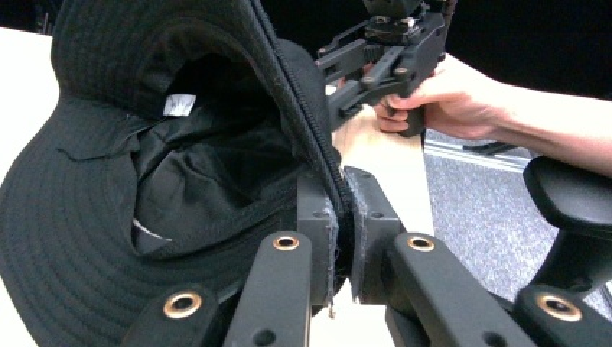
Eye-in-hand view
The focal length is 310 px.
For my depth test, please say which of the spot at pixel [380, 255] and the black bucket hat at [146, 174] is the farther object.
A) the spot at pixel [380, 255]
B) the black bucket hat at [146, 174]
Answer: B
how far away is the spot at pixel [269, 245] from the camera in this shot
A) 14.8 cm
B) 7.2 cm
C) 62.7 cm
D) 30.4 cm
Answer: B
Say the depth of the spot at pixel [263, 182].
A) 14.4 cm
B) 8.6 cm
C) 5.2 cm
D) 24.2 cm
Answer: D
